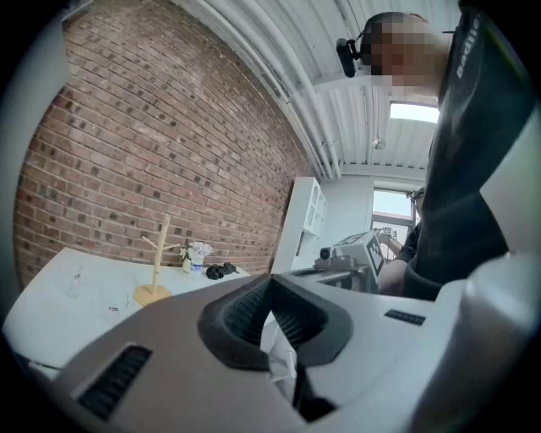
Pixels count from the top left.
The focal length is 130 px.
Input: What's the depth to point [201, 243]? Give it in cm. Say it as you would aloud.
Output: Sixty-four centimetres.
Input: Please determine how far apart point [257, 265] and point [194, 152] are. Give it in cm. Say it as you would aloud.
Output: One hundred twenty-three centimetres.
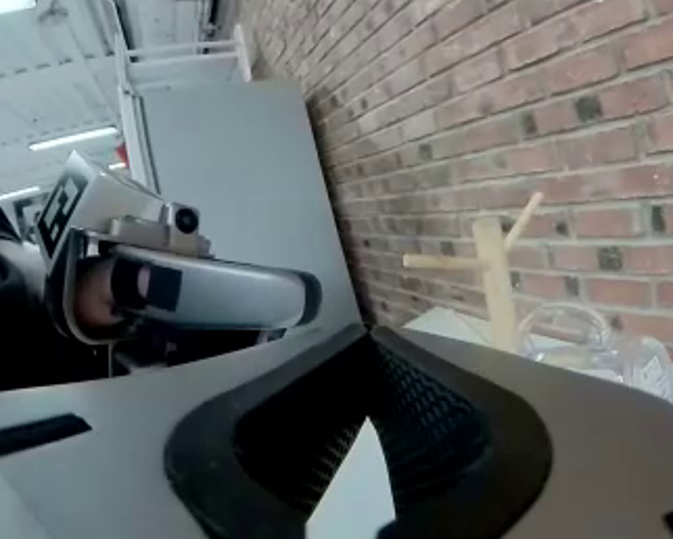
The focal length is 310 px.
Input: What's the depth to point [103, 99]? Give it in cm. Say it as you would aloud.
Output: Three hundred one centimetres.
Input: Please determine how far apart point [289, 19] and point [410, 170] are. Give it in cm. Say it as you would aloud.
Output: Eighty-three centimetres.
